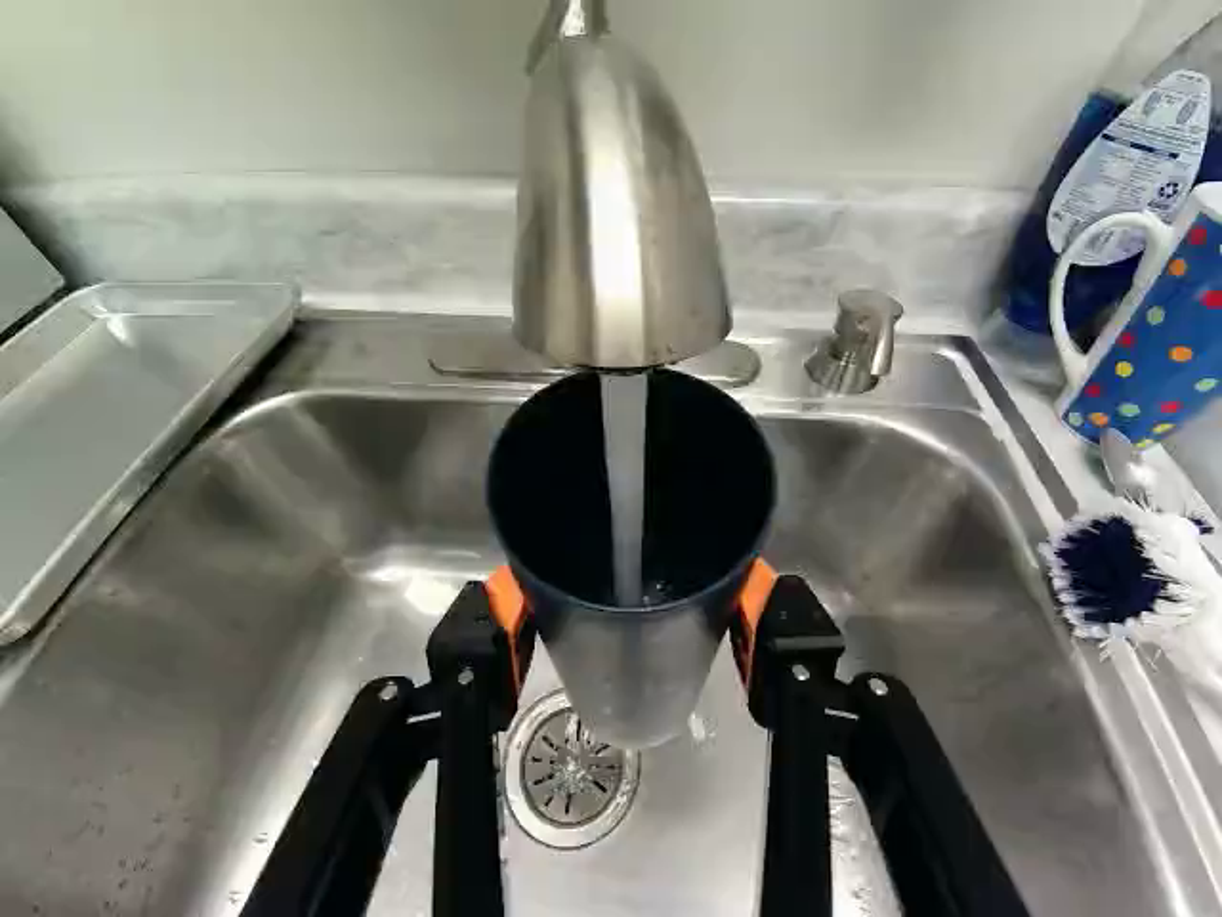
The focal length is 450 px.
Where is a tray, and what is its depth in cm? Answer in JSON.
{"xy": [115, 404], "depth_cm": 32.6}
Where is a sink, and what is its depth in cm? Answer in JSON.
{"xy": [289, 631], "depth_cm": 37.2}
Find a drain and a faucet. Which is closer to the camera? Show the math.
Drain: pixel (575, 768), depth ≈ 36.6 cm
Faucet: pixel (623, 211), depth ≈ 9.2 cm
Comparison: 9.2 < 36.6
Answer: faucet
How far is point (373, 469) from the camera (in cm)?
38.0
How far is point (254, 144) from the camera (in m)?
0.346
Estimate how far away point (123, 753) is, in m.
0.251
